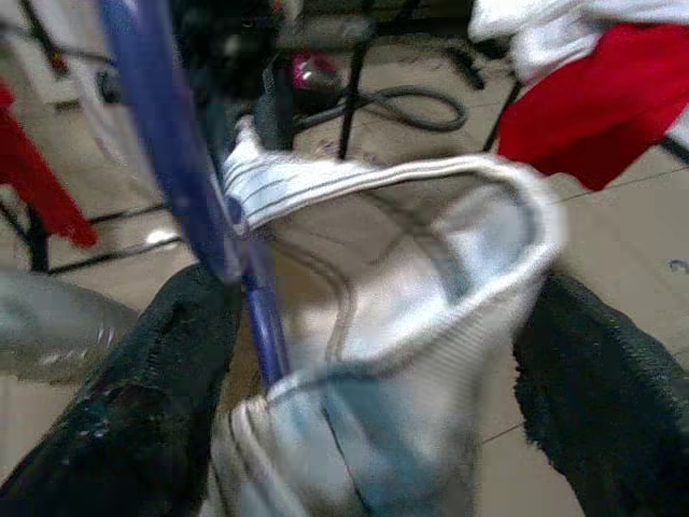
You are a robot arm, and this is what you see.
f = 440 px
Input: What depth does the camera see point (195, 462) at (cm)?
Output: 6.7 cm.
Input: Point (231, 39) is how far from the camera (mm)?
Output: 158 mm.
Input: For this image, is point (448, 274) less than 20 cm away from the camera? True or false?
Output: True.
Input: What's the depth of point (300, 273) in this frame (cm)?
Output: 10.5 cm.
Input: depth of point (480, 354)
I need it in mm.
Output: 71 mm.
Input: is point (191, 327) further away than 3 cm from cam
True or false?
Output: True.
